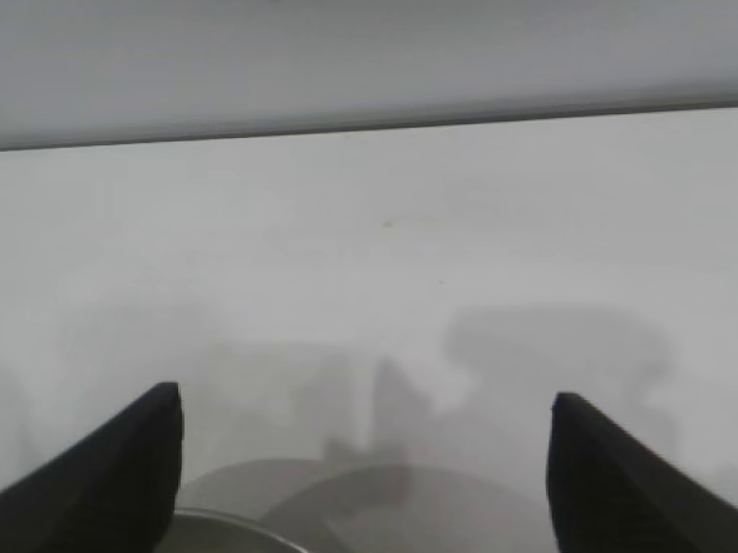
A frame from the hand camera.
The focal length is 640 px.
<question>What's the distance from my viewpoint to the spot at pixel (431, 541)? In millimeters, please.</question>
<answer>244</answer>
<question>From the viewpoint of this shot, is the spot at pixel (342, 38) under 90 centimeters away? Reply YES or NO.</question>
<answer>YES.</answer>
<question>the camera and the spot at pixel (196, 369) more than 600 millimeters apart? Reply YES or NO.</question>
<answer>NO.</answer>
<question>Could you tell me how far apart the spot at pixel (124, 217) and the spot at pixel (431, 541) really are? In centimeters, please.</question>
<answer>26.4</answer>
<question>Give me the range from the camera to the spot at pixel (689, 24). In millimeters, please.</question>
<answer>337</answer>
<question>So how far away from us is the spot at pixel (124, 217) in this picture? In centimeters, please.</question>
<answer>39.2</answer>
